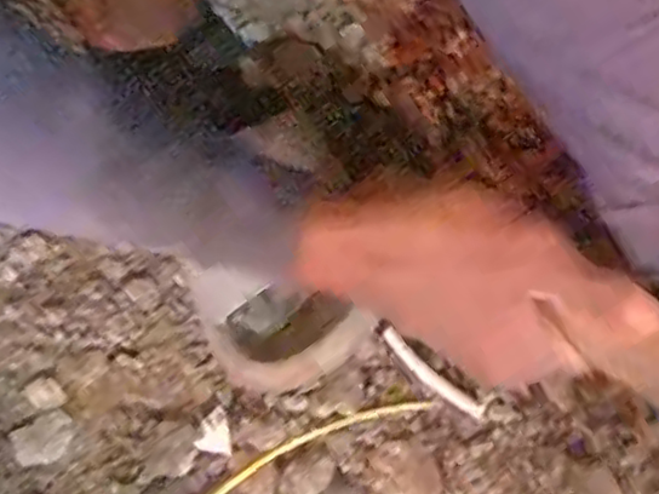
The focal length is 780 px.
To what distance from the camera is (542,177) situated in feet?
1.000

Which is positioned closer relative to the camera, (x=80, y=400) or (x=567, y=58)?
(x=567, y=58)

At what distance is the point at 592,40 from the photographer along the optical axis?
0.289 metres

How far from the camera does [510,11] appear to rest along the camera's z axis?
0.296 m

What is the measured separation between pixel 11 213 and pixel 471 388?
252mm

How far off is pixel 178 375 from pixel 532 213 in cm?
26.3

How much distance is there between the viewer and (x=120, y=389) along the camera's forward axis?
1.595 feet

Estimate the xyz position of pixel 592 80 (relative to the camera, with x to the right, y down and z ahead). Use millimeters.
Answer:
(103, -65, 293)

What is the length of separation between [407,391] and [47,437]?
0.208 metres

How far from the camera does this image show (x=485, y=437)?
1.425 feet

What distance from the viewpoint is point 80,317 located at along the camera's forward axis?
516mm

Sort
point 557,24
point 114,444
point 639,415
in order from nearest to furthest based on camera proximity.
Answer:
1. point 557,24
2. point 639,415
3. point 114,444

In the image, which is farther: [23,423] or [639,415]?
[23,423]

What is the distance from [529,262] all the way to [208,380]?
24.0cm

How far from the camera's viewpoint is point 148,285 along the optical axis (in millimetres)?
522

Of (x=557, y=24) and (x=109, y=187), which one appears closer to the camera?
(x=557, y=24)

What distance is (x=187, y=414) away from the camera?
1.542ft

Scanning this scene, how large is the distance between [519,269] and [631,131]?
0.232ft

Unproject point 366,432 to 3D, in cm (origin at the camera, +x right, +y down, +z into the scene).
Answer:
(2.2, 10.4, 44.0)

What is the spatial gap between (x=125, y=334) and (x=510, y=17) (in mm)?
319

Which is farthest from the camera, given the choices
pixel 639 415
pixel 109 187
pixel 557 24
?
pixel 639 415

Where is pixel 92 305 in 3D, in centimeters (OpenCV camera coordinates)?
(-14.4, 3.7, 52.0)

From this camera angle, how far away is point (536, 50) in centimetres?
29.8
